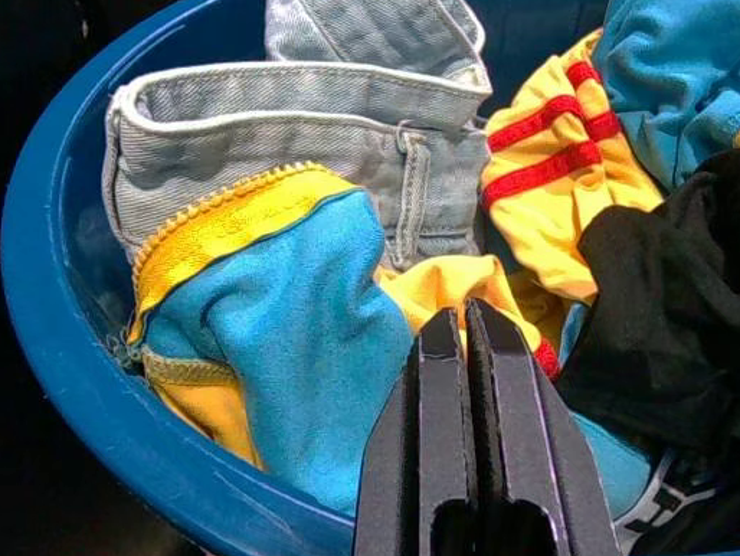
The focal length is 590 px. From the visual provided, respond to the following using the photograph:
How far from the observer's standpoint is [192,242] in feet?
0.53

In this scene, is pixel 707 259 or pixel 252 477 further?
pixel 707 259

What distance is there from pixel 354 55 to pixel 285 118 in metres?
0.06

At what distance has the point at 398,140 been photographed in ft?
0.74

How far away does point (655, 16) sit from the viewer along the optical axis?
9.37 inches

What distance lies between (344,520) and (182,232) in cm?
9.5

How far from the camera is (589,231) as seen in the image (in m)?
0.18

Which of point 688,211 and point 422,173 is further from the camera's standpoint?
point 422,173

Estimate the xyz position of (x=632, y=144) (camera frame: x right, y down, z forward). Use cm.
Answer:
(11.9, -6.0, 26.1)

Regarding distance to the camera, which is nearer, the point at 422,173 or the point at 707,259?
the point at 707,259

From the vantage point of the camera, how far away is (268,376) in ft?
0.50

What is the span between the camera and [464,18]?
245 millimetres

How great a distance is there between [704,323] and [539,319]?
0.09m

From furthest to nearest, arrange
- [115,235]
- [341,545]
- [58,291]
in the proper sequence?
[115,235] → [58,291] → [341,545]

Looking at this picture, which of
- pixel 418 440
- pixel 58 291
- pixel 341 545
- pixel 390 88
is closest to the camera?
pixel 418 440

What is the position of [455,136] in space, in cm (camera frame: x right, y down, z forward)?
(3.5, -5.8, 23.9)

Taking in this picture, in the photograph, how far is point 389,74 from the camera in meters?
0.21

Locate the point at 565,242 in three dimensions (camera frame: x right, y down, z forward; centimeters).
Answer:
(8.2, -1.5, 24.6)

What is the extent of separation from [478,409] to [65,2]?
0.24 metres

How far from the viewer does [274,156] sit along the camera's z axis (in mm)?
186

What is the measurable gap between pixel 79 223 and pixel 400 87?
4.66 inches

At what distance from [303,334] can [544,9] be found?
0.24 metres

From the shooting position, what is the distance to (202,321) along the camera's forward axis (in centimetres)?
16.1
